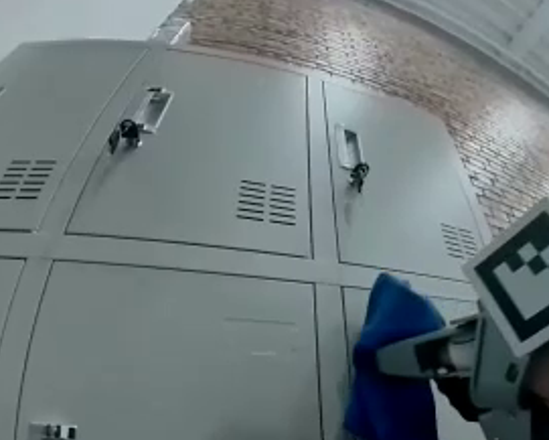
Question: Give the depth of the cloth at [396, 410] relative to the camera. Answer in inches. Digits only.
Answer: 7.6

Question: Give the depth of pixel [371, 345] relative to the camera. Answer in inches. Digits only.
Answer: 8.7

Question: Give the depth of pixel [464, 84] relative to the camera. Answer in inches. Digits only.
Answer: 103.4

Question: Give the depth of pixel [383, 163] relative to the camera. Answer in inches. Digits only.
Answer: 19.5

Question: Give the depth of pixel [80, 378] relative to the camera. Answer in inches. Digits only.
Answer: 8.8

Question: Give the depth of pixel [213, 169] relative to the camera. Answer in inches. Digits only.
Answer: 15.8

